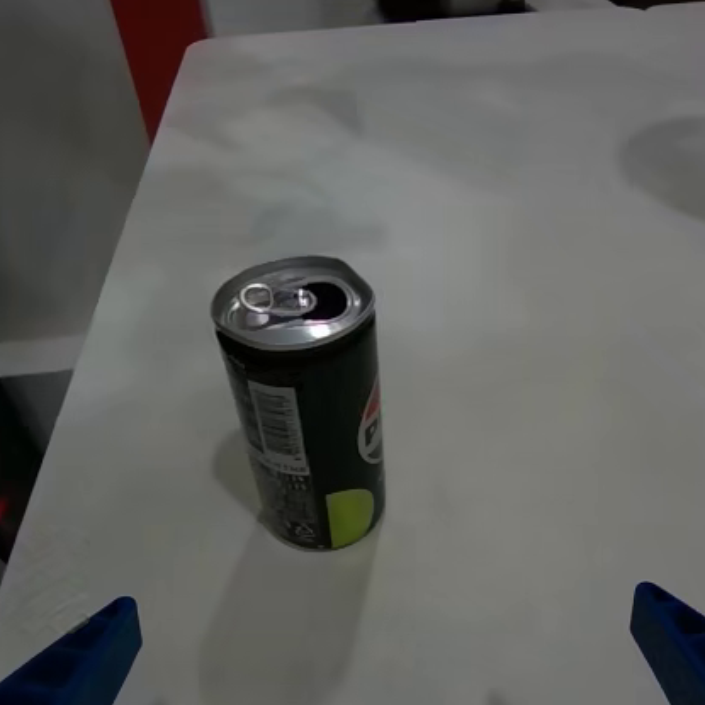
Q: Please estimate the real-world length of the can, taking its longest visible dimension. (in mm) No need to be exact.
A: 109 millimeters
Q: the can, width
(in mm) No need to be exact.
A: 48 millimeters
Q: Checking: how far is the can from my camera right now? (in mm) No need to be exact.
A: 197 millimeters
